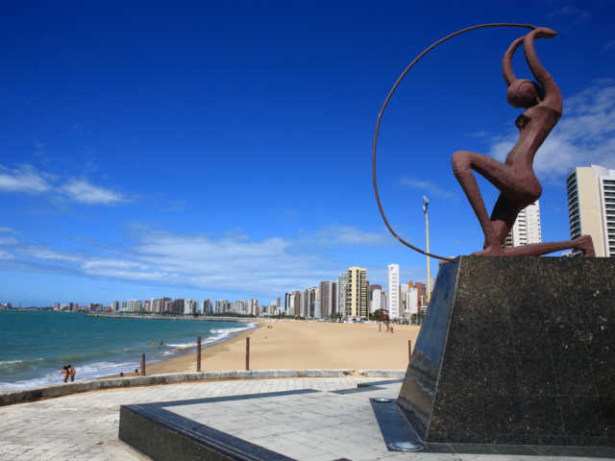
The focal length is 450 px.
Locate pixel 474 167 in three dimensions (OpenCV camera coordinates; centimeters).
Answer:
(240, -90, 646)

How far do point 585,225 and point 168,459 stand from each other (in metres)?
43.0

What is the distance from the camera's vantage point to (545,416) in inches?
195

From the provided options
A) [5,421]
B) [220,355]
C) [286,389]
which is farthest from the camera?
[220,355]

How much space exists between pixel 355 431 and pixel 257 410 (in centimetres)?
174

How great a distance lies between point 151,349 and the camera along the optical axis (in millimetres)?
43579

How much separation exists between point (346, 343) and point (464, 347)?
38.1m

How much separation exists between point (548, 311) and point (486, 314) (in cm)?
71

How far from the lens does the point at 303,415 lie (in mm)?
6288

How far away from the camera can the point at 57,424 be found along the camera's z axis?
7276 millimetres

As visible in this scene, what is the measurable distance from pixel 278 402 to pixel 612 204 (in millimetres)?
46321

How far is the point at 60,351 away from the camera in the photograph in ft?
127

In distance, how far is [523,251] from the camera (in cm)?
612

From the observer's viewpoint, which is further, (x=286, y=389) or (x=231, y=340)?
(x=231, y=340)

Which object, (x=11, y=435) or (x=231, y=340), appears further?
(x=231, y=340)

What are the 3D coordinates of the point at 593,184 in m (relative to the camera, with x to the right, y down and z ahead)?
(23.29, -3.71, 36.73)

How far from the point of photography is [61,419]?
7706 millimetres

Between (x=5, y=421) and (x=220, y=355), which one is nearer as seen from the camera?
(x=5, y=421)

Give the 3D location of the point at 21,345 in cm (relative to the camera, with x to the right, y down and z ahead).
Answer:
(-2934, 1179, 4521)

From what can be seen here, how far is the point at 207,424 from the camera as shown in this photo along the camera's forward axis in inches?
218

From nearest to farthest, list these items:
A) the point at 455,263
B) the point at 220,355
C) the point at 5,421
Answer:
1. the point at 455,263
2. the point at 5,421
3. the point at 220,355

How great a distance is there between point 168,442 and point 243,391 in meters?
5.44

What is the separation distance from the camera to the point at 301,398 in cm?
773
